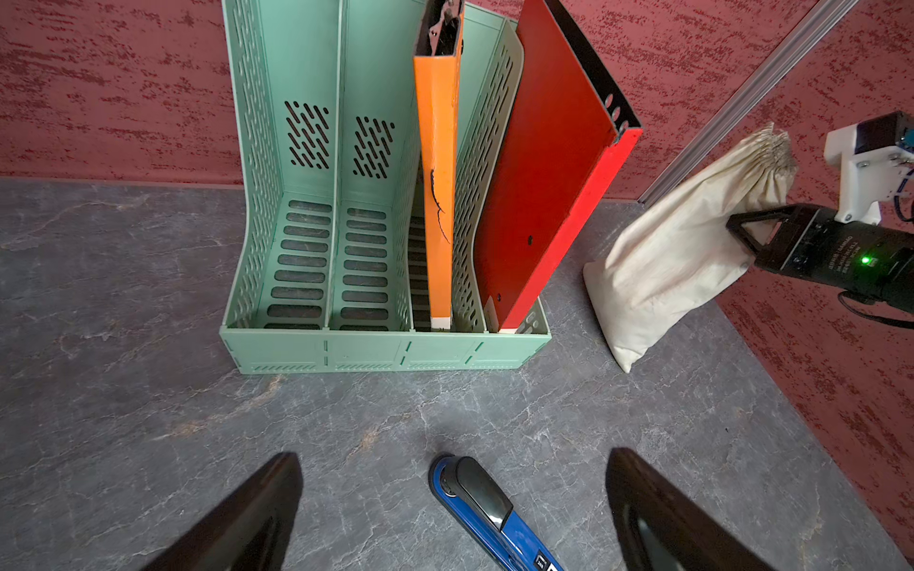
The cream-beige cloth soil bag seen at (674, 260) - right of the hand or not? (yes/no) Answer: yes
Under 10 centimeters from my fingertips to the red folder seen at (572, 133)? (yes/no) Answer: no
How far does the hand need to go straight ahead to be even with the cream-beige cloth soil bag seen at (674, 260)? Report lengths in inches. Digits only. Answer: 13
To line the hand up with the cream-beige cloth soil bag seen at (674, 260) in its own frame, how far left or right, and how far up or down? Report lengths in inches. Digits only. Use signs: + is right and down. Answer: (11, 3)
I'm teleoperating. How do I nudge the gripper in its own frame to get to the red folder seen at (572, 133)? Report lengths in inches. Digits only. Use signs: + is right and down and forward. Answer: (3, -3, 6)
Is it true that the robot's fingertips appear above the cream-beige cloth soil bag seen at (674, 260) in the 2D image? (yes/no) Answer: no
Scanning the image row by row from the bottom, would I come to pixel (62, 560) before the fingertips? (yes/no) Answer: yes
